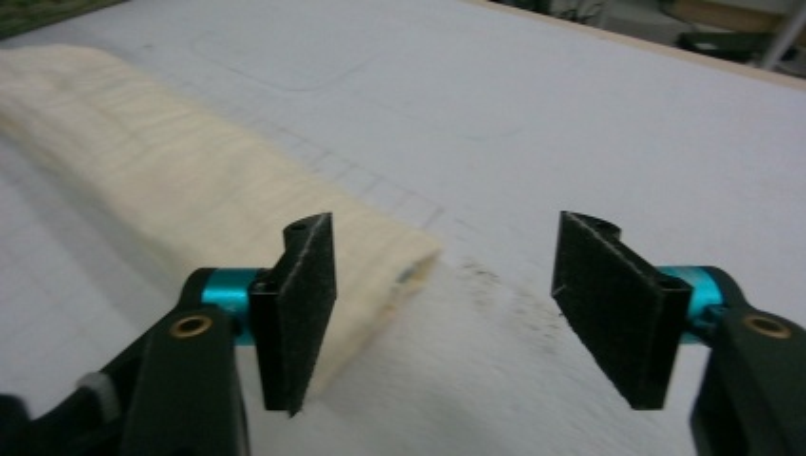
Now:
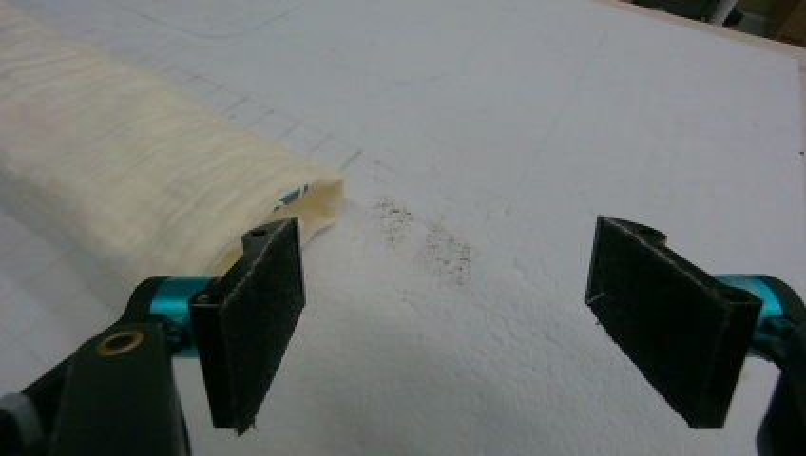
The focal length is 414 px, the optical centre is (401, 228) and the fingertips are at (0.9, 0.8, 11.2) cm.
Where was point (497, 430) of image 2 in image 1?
out of view
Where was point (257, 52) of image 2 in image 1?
[336, 105]
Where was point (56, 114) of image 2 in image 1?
[179, 177]
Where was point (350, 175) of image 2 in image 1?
[434, 234]
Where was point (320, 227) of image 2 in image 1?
[412, 288]
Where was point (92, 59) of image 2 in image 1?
[202, 117]
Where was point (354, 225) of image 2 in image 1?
[442, 286]
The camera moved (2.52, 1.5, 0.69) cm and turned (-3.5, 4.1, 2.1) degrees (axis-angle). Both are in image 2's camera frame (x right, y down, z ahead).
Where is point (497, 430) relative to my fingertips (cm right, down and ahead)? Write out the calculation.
In image 1: out of view, so can't triangulate
Estimated depth ≈ 12.6 cm
Right of the camera = (x - centre x) · depth / focal length = (497 - 401) · 12.6 / 414 = 2.9 cm
Down from the camera = (y - centre y) · depth / focal length = (430 - 228) · 12.6 / 414 = 6.1 cm
From the fingertips = (right, down, depth) - fingertips = (2.9, 6.1, 12.6) - (0.9, 0.8, 11.2) = (2.0, 5.3, 1.4) cm
Would the fingertips close on that exact spot? no
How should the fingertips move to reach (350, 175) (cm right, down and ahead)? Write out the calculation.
In image 1: (434, 234)
Lens distortion: small
Without the rotation = (434, 234) rotated by (3.5, -4.1, -2.1) degrees = (404, 208)
Parallax in x = 404 - 350 = 54 px
Pixels from centre = 404 - 401 = 3 px
Depth = (focal length · move right - pixels from centre · move ahead) / parallax = (414 · 2.52 - 3 · 0.69) / 54 = (1043.28 - 2.07) / 54 = 1041.21 / 54 = 19.3 cm
Right of the camera = (x - centre x) · depth / focal length = (350 - 401) · 19.3 / 414 = -2.4 cm
Down from the camera = (y - centre y) · depth / focal length = (175 - 228) · 19.3 / 414 = -2.5 cm
From the fingertips = (right, down, depth) - fingertips = (-2.4, -2.5, 19.3) - (0.9, 0.8, 11.2) = (-3.3, -3.3, 8.1) cm
Would the fingertips close on that exact spot? no
